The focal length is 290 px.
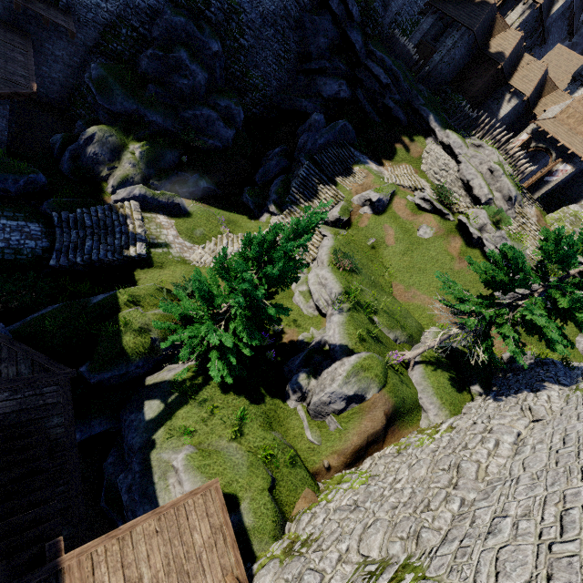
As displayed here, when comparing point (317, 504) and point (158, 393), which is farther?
point (158, 393)

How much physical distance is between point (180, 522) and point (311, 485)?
14.6 ft

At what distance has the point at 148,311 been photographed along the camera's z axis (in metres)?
12.2

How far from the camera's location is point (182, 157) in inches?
867

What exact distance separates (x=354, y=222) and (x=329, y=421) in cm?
1527

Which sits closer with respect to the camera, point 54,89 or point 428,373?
point 428,373

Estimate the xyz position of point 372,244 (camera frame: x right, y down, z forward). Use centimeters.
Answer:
(580, -337, 2097)

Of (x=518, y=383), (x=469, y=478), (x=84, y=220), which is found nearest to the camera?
(x=469, y=478)

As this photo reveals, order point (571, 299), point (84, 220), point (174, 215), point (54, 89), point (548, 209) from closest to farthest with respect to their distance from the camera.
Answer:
point (571, 299)
point (84, 220)
point (174, 215)
point (54, 89)
point (548, 209)

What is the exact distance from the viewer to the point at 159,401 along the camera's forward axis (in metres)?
10.2

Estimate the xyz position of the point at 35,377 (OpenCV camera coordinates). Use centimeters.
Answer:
(-716, 241, 816)

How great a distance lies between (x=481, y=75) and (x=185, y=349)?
39.0 meters

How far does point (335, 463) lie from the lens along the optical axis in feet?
33.7

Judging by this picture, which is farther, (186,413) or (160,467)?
(186,413)

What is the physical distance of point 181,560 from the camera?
20.2ft

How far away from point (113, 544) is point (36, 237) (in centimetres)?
1435

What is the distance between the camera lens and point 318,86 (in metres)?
26.4

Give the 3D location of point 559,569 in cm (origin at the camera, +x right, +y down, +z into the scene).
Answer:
(335, 348, 364)

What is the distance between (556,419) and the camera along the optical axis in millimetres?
8492

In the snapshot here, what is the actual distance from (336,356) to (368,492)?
14.6ft

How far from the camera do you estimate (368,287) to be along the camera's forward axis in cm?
1659

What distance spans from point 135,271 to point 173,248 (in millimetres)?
2400

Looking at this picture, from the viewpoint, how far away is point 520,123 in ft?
106
